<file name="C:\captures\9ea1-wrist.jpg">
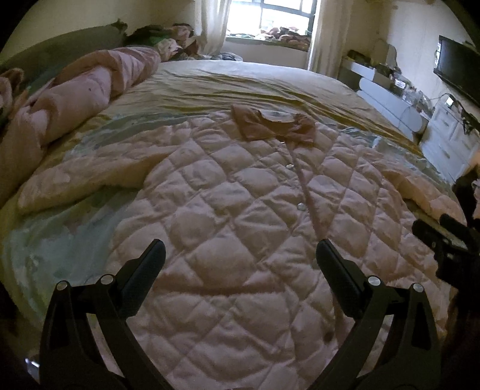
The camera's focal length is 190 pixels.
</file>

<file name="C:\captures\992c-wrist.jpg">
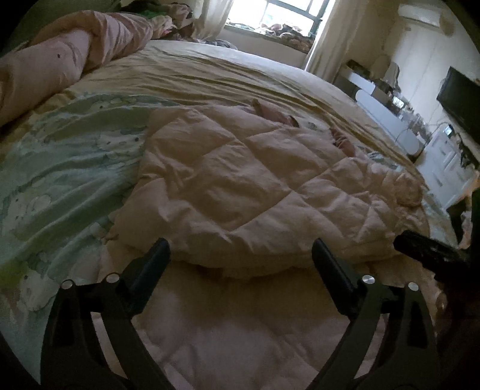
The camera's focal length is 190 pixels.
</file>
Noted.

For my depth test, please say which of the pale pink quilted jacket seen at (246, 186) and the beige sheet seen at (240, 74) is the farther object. beige sheet
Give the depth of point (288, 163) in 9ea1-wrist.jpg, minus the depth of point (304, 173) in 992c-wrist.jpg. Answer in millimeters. 191
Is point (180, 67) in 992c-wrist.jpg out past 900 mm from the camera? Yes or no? No
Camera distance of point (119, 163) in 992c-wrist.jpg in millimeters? 220
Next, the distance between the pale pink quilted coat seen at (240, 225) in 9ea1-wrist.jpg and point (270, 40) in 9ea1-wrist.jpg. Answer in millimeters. 2960
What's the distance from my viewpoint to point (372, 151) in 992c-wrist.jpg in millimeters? 483
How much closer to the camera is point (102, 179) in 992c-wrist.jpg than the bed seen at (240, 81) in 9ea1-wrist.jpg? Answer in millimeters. 662
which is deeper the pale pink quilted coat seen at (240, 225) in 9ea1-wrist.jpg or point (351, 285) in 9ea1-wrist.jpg pale pink quilted coat seen at (240, 225) in 9ea1-wrist.jpg
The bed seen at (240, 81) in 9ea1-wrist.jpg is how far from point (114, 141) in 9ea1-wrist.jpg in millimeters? 695
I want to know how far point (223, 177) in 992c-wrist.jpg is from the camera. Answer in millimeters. 153
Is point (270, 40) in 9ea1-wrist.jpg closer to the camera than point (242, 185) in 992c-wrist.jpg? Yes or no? No
